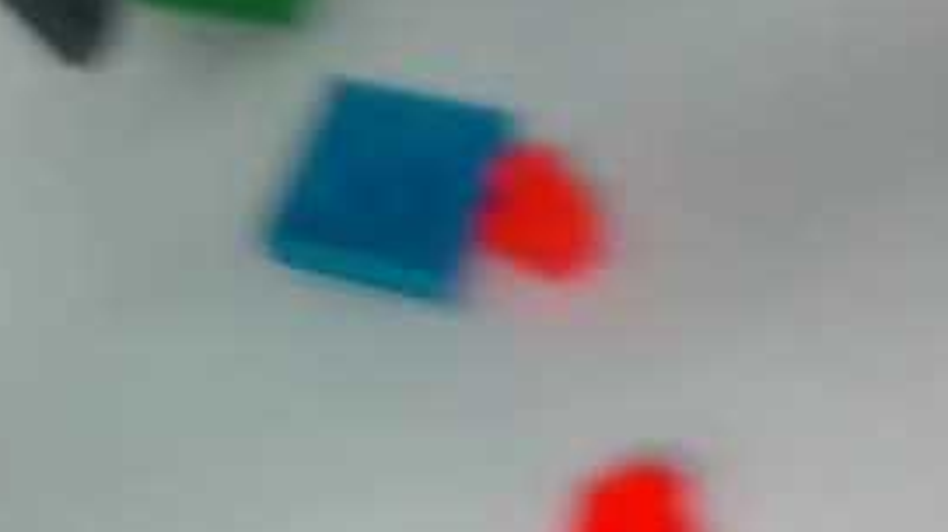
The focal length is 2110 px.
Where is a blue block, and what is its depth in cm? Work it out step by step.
Location: (383, 190)
Edge pixels: (354, 283), (419, 94)
Size in pixels = √((419 - 354)² + (283 - 94)²) = 200 px
Real size ≈ 3.3 cm
Distance = focal length · real size / size in pixels = 2110 · 3.3 / 200 = 34.8 cm
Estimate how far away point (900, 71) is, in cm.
33.4
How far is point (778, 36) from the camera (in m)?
0.343
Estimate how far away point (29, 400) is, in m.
0.344
